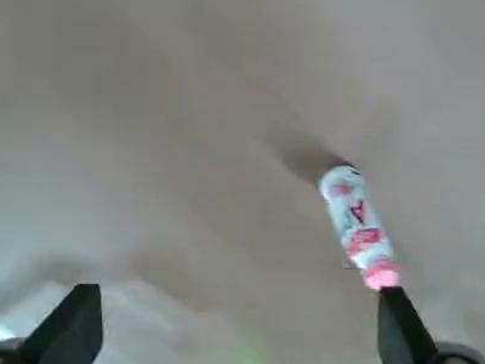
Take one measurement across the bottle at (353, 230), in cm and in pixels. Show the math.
Physical span ≈ 5.8 cm
Edge pixels: (339, 236), (378, 221)
Apparent span = sqrt((378 - 339)^2 + (236 - 221)^2) = 42 px
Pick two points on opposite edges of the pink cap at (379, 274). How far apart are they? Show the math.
Physical span ≈ 4.5 cm
Edge pixels: (364, 278), (398, 270)
Apparent span = sqrt((398 - 364)^2 + (278 - 270)^2) = 35 px
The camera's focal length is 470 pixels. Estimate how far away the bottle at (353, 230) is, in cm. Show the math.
Distance = focal length * physical span / apparent span = 470 * 5.8 / 42 = 64.9 cm
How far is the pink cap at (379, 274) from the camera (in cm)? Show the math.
Distance = focal length * physical span / apparent span = 470 * 4.5 / 35 = 60.4 cm
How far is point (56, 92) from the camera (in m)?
0.594
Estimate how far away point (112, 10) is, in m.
0.546
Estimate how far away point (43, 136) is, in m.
0.627
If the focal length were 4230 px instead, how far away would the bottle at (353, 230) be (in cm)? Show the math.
Distance = focal length * physical span / apparent span = 4230 * 5.8 / 42 = 584.1 cm
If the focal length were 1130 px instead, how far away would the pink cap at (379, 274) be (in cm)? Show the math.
Distance = focal length * physical span / apparent span = 1130 * 4.5 / 35 = 145.3 cm
